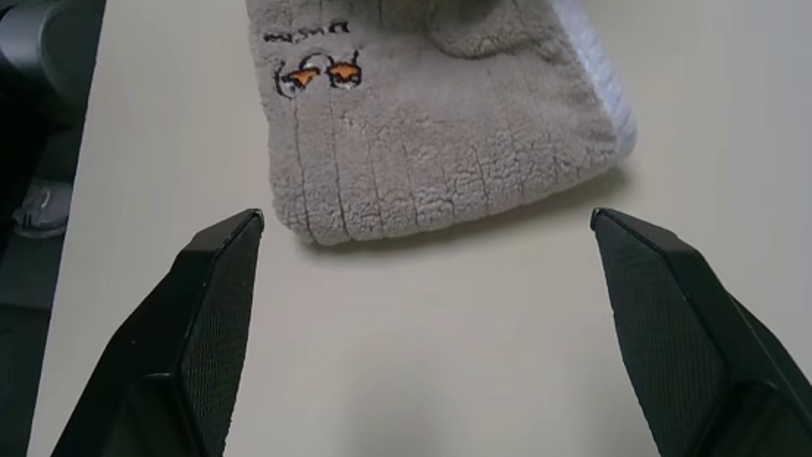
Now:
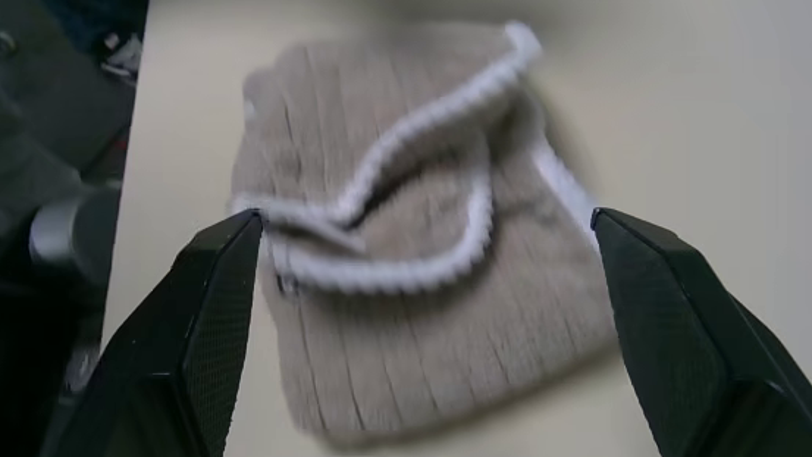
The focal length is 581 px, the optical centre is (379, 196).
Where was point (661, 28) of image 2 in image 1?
out of view
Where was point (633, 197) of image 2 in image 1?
[637, 49]
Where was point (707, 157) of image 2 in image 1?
[716, 19]
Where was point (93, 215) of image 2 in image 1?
[69, 24]
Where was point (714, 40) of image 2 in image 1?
out of view
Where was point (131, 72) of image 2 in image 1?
out of view
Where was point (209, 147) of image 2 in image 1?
out of view
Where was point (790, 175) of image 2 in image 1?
[793, 46]
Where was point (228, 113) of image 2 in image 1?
out of view
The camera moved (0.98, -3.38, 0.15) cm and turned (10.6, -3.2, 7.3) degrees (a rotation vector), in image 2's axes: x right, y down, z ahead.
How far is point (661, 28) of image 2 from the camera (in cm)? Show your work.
In image 1: out of view, so can't triangulate
Depth ≈ 30.0 cm
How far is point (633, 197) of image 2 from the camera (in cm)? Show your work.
In image 1: (637, 49)
Lens distortion: small
With the camera's turn undone = (637, 49) rotated by (-10.6, 3.2, -7.3) degrees = (653, 124)
Shift in y = 124 - 197 = -73 px
Pixels from centre = 124 - 196 = -72 px
Depth = (focal length · move down - pixels from centre · move ahead) / shift = (581 · (-3.38) - (-72) · 0.15) / (-73) = (-1963.78 - (-10.8)) / (-73) = -1952.98 / (-73) = 26.8 cm
